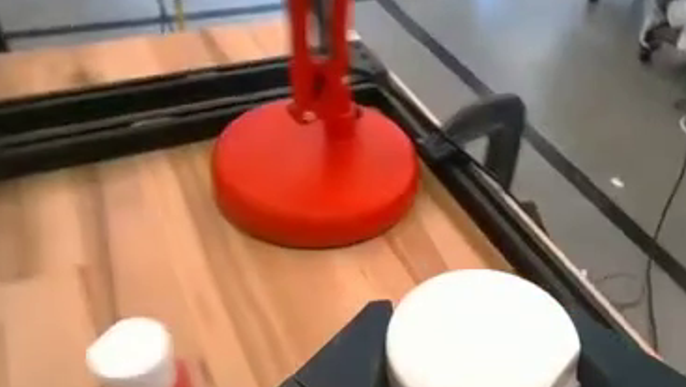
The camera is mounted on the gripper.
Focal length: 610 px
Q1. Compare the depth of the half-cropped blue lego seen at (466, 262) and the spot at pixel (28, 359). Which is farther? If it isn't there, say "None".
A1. None

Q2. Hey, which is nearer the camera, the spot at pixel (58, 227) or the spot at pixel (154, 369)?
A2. The spot at pixel (154, 369).

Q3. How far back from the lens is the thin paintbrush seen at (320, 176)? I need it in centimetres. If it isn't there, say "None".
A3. None

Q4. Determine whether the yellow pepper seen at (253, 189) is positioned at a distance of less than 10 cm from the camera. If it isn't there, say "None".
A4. None

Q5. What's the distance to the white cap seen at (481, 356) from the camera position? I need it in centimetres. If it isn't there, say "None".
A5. Approximately 7.9 cm.

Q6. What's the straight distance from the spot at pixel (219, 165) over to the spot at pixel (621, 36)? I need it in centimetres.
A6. Approximately 271.5 cm.

